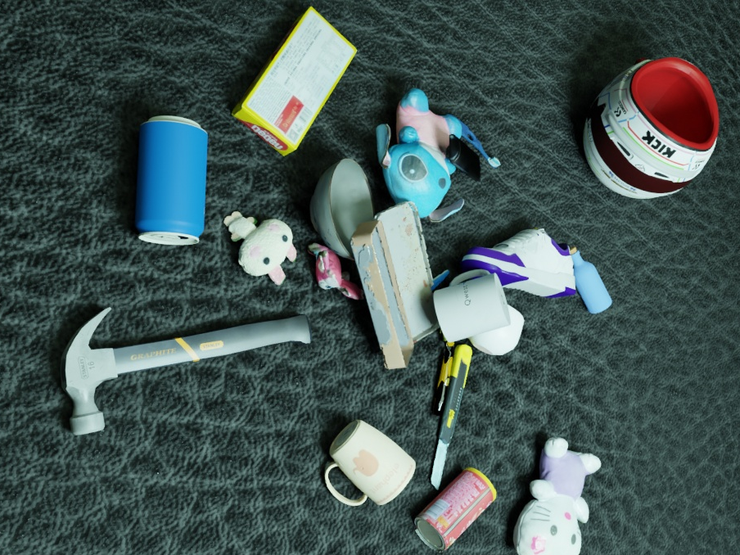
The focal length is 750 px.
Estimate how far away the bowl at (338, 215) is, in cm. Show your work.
Opposite edges: (342, 159), (342, 257)
Physical size ≈ 14.0 cm
Apparent size = 257 - 159 = 98 px
Depth = focal length × physical size / apparent size = 750 × 14.0 / 98 = 107.1 cm
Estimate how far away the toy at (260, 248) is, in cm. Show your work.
Opposite edges: (225, 217), (281, 284)
Physical size ≈ 11.7 cm
Apparent size = √((281 - 225)² + (284 - 217)²) = 87 px
Depth = focal length × physical size / apparent size = 750 × 11.7 / 87 = 100.9 cm
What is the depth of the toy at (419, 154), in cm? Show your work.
Opposite edges: (417, 89), (420, 218)
Physical size ≈ 19.8 cm
Apparent size = √((420 - 417)² + (218 - 89)²) = 129 px
Depth = focal length × physical size / apparent size = 750 × 19.8 / 129 = 115.1 cm
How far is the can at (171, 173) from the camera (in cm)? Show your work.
Opposite edges: (174, 116), (168, 245)
Physical size ≈ 16.0 cm
Apparent size = √((174 - 168)² + (245 - 116)²) = 129 px
Depth = focal length × physical size / apparent size = 750 × 16.0 / 129 = 93.0 cm
